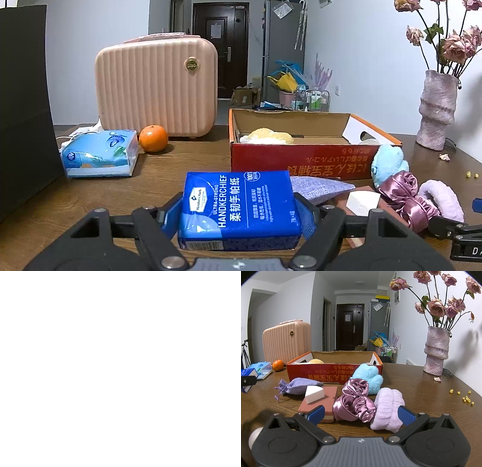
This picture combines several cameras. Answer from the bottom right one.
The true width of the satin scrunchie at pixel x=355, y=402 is 6.9cm.
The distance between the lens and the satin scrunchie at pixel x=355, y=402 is 21.7cm.
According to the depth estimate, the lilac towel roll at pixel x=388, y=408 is 18.9cm from the camera.
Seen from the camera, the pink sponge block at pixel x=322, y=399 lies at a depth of 22.4cm.
